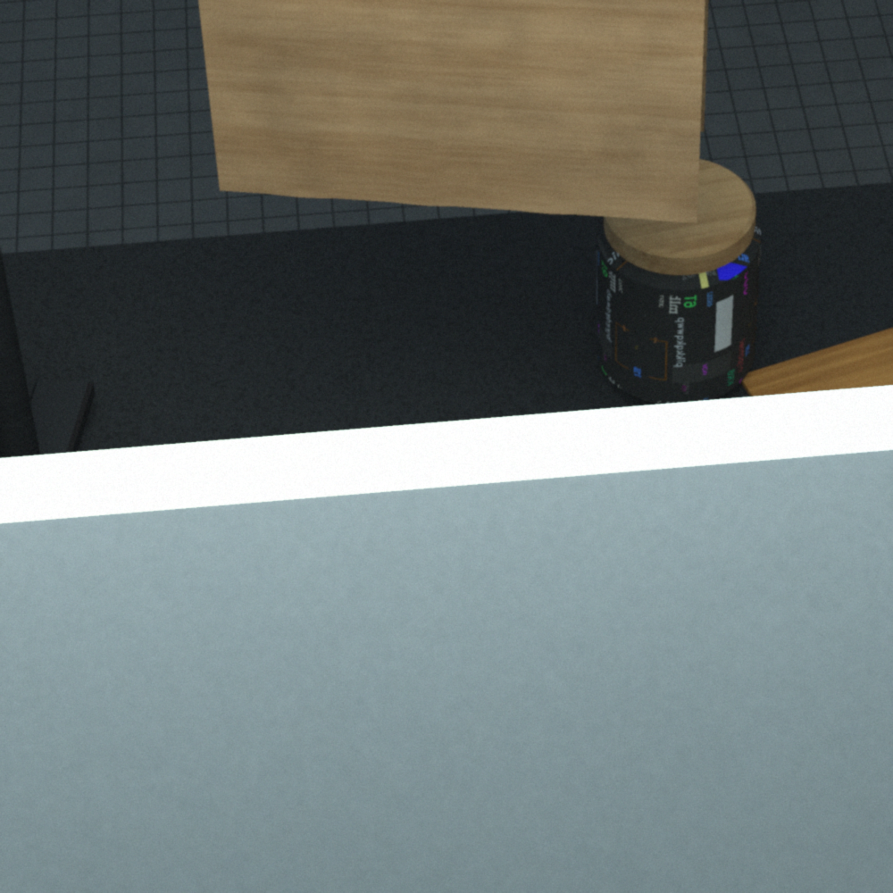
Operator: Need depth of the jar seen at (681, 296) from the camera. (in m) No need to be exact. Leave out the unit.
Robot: 1.4
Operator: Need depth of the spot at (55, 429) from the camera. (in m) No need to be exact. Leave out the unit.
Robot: 1.5
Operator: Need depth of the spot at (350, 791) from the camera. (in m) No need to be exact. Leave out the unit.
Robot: 0.7
